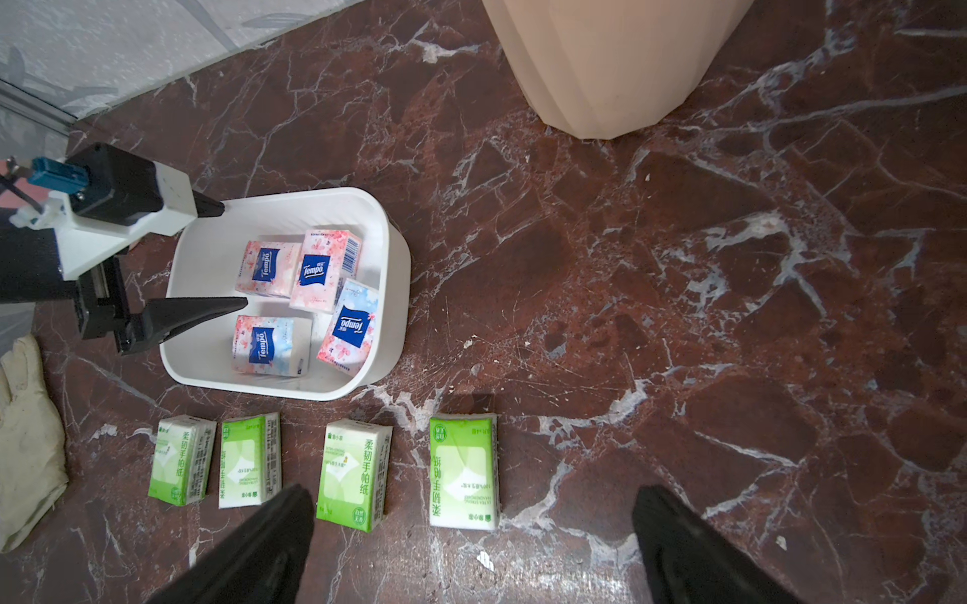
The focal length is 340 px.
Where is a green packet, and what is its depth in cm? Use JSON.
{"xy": [465, 496], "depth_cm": 25.2}
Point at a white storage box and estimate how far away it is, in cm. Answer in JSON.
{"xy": [273, 217], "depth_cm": 34.6}
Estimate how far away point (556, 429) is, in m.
0.268
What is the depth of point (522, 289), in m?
0.294
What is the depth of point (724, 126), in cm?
26.6
